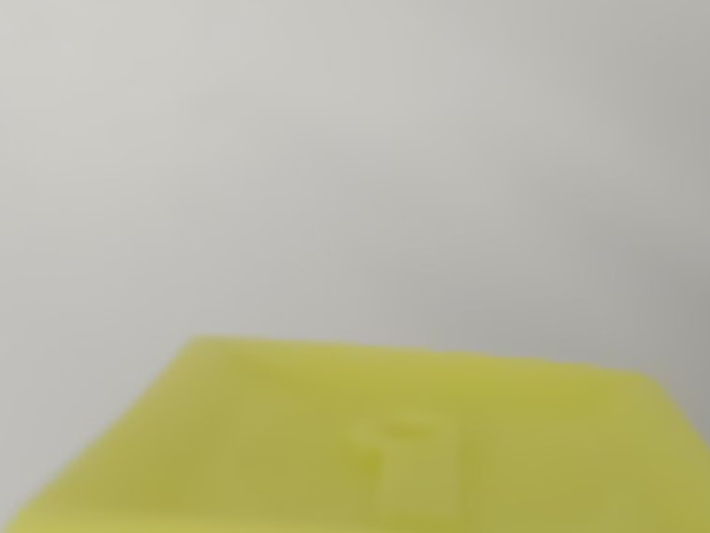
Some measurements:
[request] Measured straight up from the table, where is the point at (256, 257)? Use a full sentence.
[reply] Relative to the table, the height of the point at (256, 257) is 0.0 inches.
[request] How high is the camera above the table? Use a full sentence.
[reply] The lens's height over the table is 12.6 inches.
